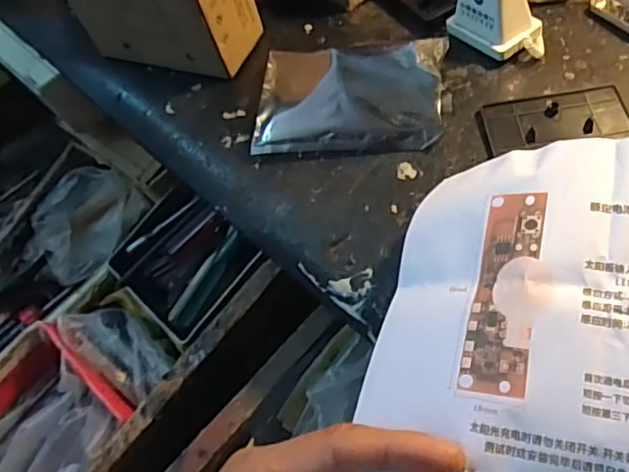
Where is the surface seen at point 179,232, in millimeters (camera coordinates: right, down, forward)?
(-102, -7, 486)

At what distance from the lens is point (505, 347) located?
230 mm

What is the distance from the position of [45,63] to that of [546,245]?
1.326 ft

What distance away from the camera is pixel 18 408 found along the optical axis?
502 mm

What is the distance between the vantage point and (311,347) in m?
0.390

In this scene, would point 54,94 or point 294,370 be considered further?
point 54,94

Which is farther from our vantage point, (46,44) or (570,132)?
(46,44)

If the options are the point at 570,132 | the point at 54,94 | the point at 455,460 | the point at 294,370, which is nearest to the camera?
the point at 455,460

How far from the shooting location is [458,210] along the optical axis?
0.915ft

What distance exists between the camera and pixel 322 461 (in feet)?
0.800

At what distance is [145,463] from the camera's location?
42.8 centimetres

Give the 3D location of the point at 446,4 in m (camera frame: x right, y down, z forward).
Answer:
(0.099, -0.175, 0.397)

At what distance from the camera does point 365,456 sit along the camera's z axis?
0.235 metres

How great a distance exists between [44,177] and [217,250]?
0.727 feet

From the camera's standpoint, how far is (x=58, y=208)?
0.541m

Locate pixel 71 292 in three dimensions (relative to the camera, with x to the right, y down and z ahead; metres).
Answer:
(-0.200, 0.043, 0.545)

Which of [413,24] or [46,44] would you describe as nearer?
[413,24]

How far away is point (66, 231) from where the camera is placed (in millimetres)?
544

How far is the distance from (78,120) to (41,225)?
10.8cm

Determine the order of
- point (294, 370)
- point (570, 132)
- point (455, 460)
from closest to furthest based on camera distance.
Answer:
point (455, 460), point (570, 132), point (294, 370)

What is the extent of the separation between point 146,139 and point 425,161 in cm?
20.3

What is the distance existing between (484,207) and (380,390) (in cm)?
9.6

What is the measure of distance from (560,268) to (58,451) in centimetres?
37.2
